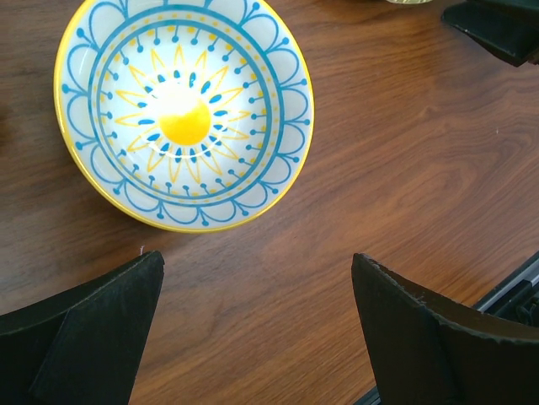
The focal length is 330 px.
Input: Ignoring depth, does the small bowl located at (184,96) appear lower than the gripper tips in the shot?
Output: no
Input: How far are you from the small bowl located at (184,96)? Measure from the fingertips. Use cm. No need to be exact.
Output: roughly 11 centimeters
